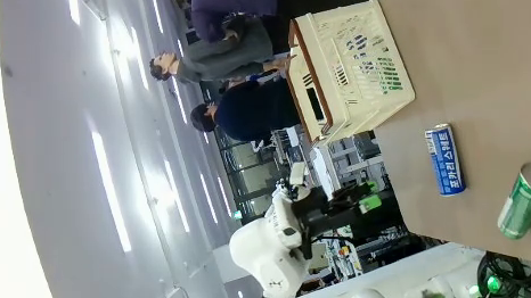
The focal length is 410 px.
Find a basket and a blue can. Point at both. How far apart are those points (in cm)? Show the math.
Basket: pixel (346, 74), depth ~ 84.4 cm
Blue can: pixel (440, 140), depth ~ 75.3 cm
Difference in the image plane ~ 23.1 cm
Depth difference = 84.4 - 75.3 = 9.1 cm
Straight-line distance = sqrt(difference in the image plane**2 + depth difference**2) = sqrt(23.1**2 + 9.1**2) = 24.8 cm
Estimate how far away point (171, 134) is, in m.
5.143
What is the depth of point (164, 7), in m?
5.867
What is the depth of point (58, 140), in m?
2.417
